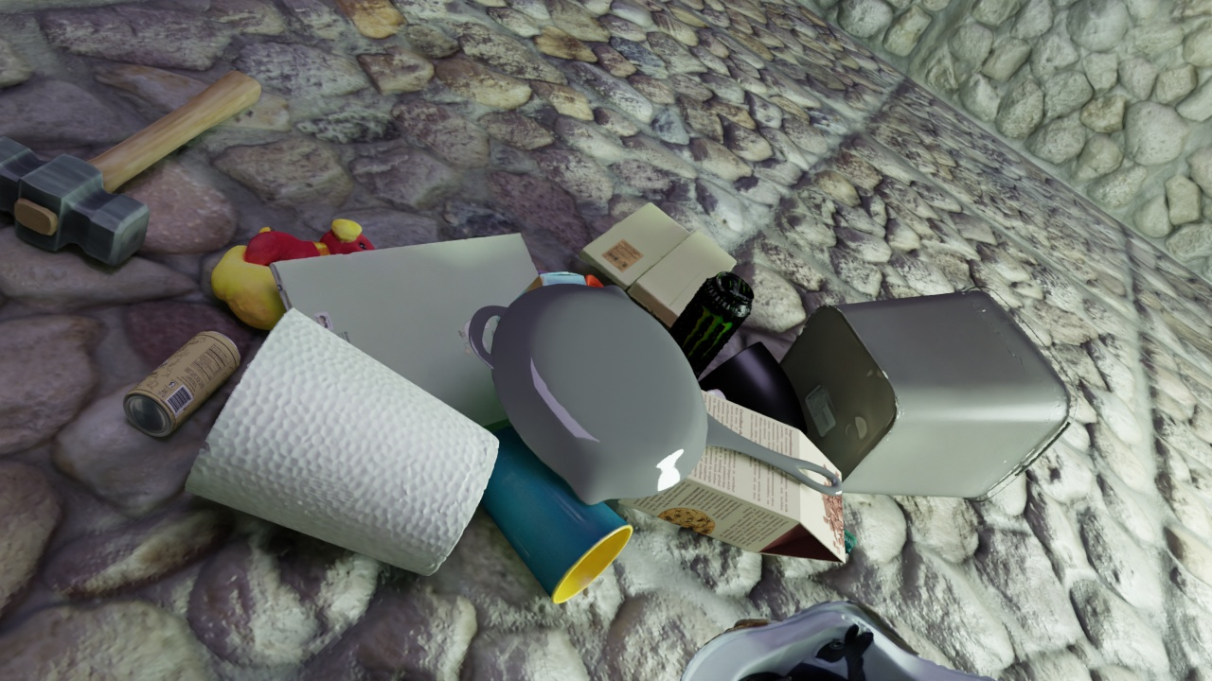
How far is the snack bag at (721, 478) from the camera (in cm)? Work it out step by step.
Opposite edges: (620, 502), (846, 560)
Physical span ≈ 20.6 cm
Apparent span = √((846 − 620)² + (560 − 502)²) = 233 px
Focal length ≈ 870 px
Depth = focal length × physical span / apparent span = 870 × 20.6 / 233 = 76.9 cm
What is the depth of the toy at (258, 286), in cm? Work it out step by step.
Opposite edges: (233, 313), (352, 220)
Physical span ≈ 12.6 cm
Apparent span = √((352 − 233)² + (313 − 220)²) = 151 px
Depth = focal length × physical span / apparent span = 870 × 12.6 / 151 = 72.6 cm
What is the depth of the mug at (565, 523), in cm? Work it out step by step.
Opposite edges: (493, 432), (624, 547)
Physical span ≈ 13.1 cm
Apparent span = √((624 − 493)² + (547 − 432)²) = 174 px
Depth = focal length × physical span / apparent span = 870 × 13.1 / 174 = 65.5 cm
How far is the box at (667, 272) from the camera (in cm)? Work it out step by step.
Opposite edges: (581, 253), (736, 263)
Physical span ≈ 17.6 cm
Apparent span = √((736 − 581)² + (263 − 253)²) = 155 px
Depth = focal length × physical span / apparent span = 870 × 17.6 / 155 = 98.8 cm
